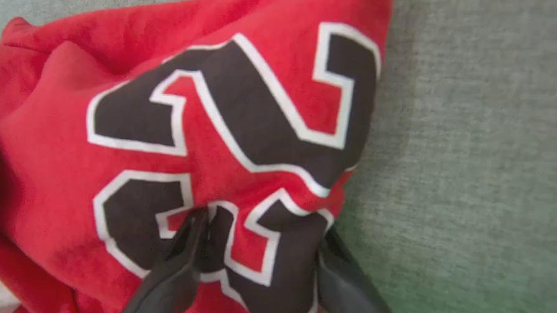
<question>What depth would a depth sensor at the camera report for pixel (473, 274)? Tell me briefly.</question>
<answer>About 7.9 cm.</answer>
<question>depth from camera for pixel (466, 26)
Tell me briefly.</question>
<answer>Maybe 8.7 cm.</answer>
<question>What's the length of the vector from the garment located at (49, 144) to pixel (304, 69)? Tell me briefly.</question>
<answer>Roughly 8.6 cm.</answer>
